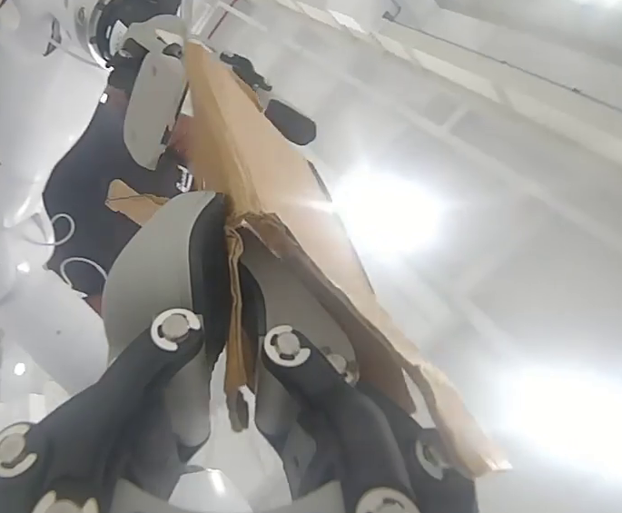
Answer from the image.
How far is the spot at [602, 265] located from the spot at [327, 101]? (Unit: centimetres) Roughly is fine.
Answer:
roughly 424 cm
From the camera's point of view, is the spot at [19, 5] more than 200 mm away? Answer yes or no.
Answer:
yes
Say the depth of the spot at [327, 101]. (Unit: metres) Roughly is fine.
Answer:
roughly 6.85 m
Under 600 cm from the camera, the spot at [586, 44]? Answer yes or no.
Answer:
yes
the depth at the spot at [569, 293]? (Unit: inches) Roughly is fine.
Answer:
roughly 181 in
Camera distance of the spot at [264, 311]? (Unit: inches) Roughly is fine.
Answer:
roughly 4 in
